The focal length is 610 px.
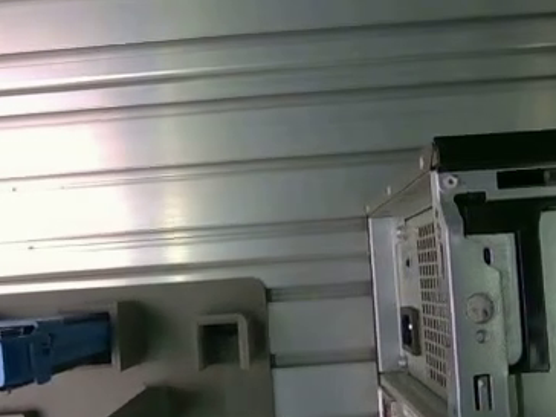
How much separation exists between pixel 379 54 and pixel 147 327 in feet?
0.72

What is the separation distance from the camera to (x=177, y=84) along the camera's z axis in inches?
15.03

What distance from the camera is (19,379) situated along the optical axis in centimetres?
20.7

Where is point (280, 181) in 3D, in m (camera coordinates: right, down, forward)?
(0.001, -0.016, 0.374)

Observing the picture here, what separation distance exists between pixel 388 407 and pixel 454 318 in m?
0.15

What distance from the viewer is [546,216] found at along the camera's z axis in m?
0.21

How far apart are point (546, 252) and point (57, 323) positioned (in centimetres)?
19.7

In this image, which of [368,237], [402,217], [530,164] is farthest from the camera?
[368,237]

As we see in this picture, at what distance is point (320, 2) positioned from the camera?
38.7 cm

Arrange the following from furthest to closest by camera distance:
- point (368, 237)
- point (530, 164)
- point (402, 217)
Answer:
point (368, 237), point (402, 217), point (530, 164)

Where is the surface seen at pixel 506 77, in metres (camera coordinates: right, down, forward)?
(0.141, -0.081, 0.380)

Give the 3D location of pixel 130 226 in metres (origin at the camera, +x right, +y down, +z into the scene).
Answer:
(-0.091, 0.012, 0.372)

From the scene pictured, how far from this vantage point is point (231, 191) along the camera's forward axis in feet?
1.23

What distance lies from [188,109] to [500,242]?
0.23m

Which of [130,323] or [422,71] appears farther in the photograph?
[422,71]

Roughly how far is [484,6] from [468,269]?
9.82 inches

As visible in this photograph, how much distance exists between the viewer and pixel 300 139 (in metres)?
0.38

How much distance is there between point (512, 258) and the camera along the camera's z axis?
0.20 m

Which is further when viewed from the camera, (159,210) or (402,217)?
(159,210)

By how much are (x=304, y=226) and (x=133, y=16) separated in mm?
171

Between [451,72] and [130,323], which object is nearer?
[130,323]

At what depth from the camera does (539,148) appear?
20.2 centimetres

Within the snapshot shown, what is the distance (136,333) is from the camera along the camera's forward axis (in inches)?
13.72
